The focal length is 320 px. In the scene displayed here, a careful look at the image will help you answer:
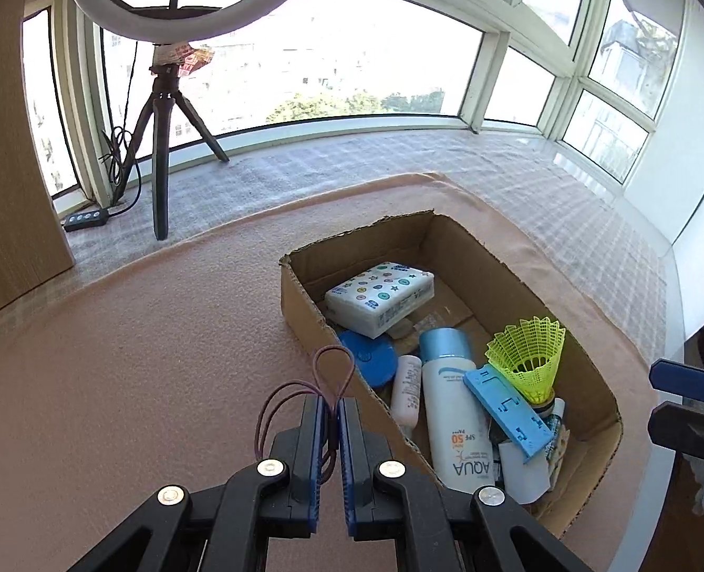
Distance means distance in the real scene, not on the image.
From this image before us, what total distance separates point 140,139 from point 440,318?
387 millimetres

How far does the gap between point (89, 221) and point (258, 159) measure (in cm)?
26.1

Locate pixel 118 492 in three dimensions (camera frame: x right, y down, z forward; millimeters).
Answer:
(-152, 132, 137)

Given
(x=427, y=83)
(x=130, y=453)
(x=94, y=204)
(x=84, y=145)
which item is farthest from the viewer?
(x=427, y=83)

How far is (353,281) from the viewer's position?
25.6 cm

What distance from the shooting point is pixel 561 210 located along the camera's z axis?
57.9 cm

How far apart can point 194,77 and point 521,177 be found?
26.59 inches

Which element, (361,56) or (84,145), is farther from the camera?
(361,56)

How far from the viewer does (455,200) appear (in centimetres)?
45.9

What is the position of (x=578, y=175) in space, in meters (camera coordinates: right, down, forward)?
(0.801, -0.412, 0.892)

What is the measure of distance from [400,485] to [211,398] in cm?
17.5

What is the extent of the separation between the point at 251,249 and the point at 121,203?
0.221m

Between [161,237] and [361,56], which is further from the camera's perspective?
[361,56]

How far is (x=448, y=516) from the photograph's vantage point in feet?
0.199

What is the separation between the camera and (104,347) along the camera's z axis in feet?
0.674

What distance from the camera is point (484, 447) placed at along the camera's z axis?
0.176 m

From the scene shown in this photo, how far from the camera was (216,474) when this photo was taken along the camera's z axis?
16.6 cm

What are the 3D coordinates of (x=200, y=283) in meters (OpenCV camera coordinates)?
(-0.136, -0.004, 0.269)

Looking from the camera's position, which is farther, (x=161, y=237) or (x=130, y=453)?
(x=161, y=237)

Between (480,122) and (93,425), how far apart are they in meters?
1.034

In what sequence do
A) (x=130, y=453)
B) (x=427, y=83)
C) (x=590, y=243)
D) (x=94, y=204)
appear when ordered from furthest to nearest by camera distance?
(x=427, y=83), (x=590, y=243), (x=94, y=204), (x=130, y=453)

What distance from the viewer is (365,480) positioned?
0.073 meters

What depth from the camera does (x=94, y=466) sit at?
5.61 inches
